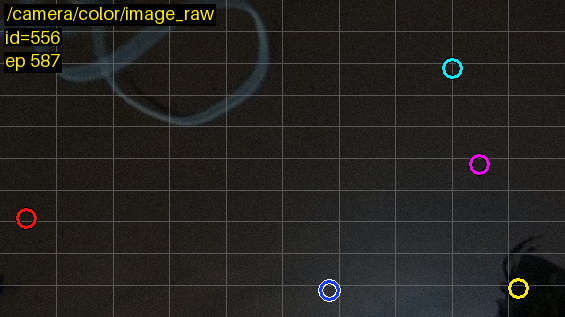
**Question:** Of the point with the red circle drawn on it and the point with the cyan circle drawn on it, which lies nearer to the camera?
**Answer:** The point with the cyan circle drawn on it.

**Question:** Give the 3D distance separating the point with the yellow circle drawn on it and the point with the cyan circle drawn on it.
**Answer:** 0.189m.

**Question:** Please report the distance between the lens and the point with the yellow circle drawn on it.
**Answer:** 0.097m.

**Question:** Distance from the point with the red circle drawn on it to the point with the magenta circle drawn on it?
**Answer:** 0.333m.

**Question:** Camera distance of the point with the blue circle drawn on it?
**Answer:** 0.303m.

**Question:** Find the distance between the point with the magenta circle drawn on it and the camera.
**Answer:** 0.267m.

